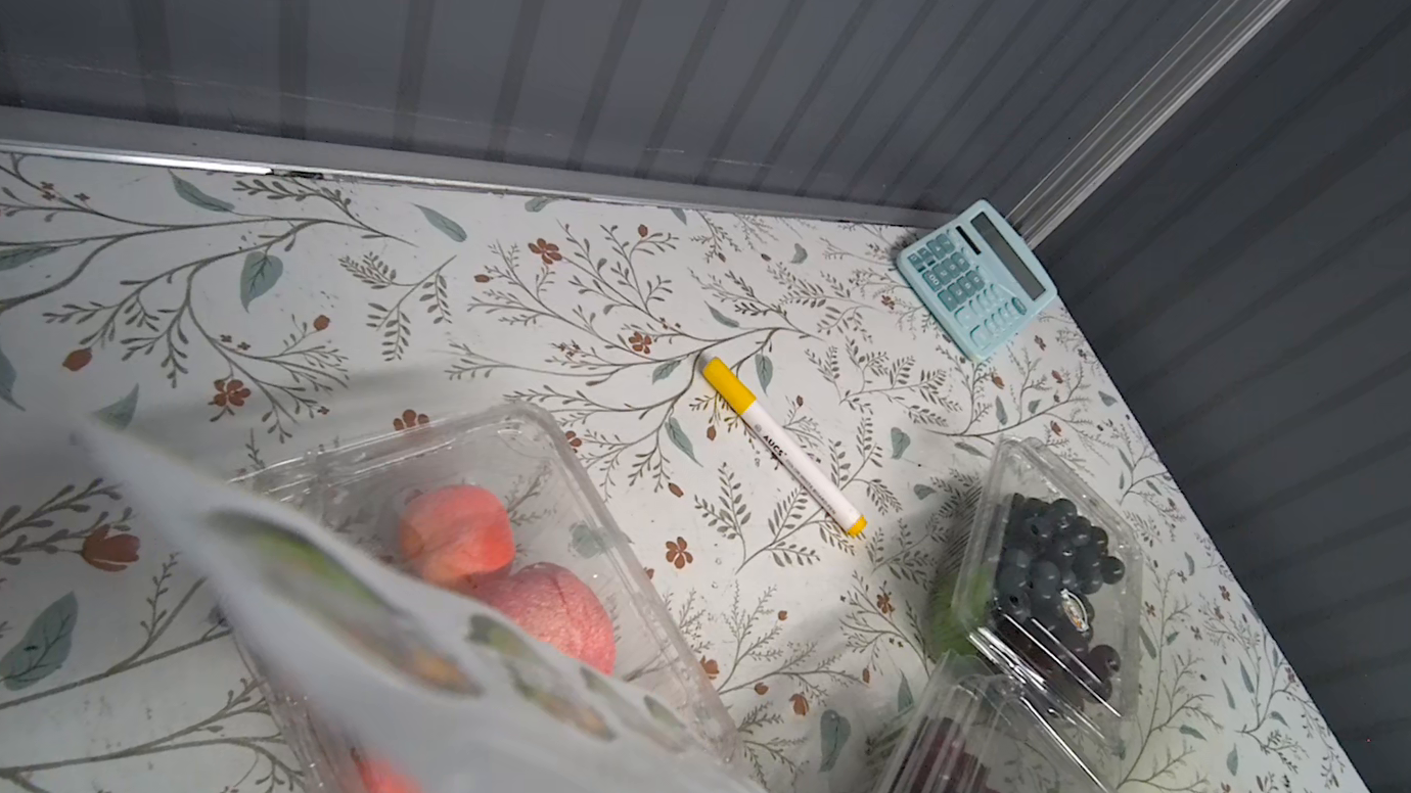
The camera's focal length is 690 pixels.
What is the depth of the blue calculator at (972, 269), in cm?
62.6
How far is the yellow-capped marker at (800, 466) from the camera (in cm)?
42.2
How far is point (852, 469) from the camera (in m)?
0.48
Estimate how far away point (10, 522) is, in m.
0.24
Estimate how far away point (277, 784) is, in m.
0.24
